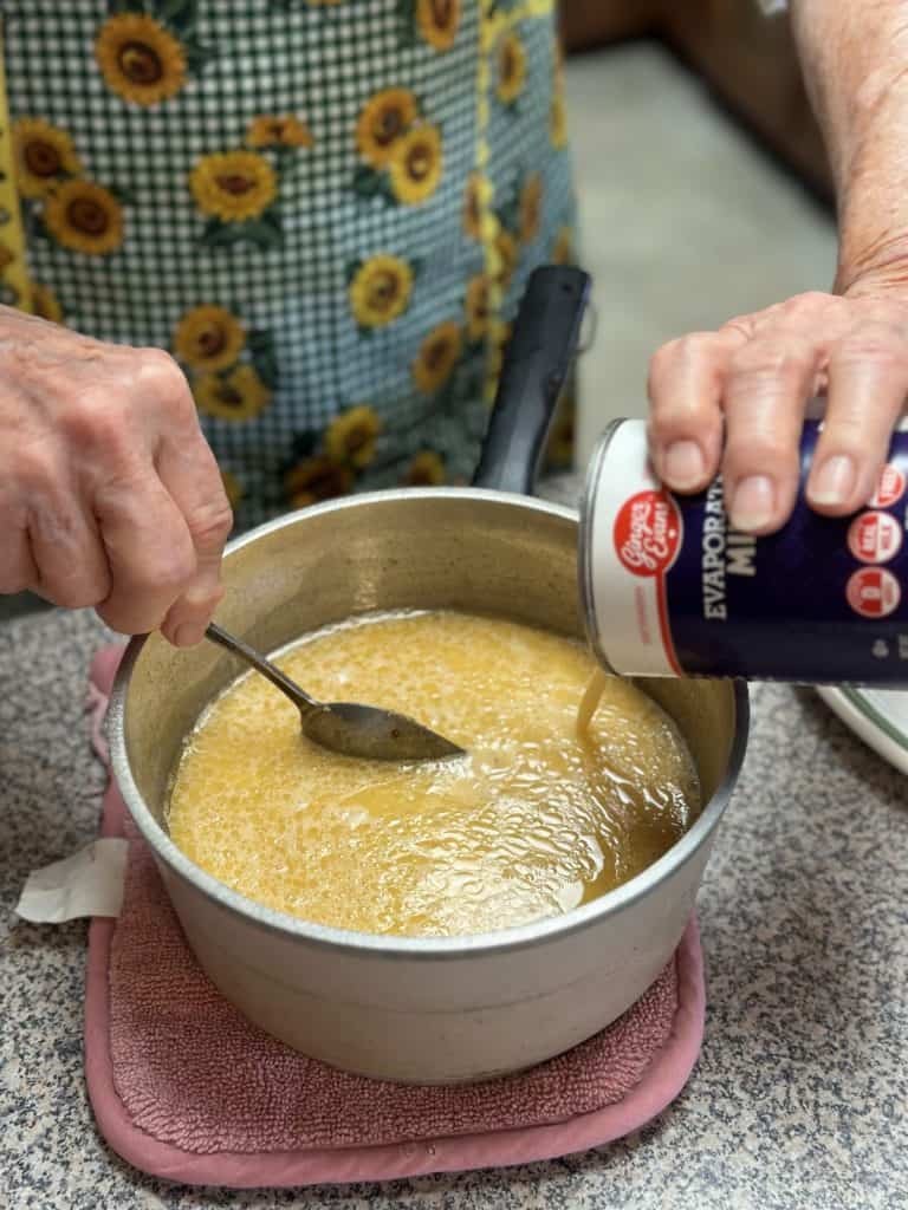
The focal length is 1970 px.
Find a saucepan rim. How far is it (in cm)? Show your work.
Pixel: (408, 943)
Opposite edges: (108, 735), (704, 841)
Apparent size = √((704 - 108)² + (841 - 735)²) = 605 px
Physical size ≈ 16.9 cm
Depth = focal length × physical size / apparent size = 1970 × 16.9 / 605 = 55.0 cm
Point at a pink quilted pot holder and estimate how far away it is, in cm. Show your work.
Pixel: (313, 1107)
Opposite edges: (86, 1029), (657, 1112)
Apparent size = √((657 - 86)² + (1112 - 1029)²) = 577 px
Physical size ≈ 17.7 cm
Depth = focal length × physical size / apparent size = 1970 × 17.7 / 577 = 60.4 cm
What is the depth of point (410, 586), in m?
0.749
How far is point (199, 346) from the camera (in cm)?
83.5
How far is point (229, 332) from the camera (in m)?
0.830
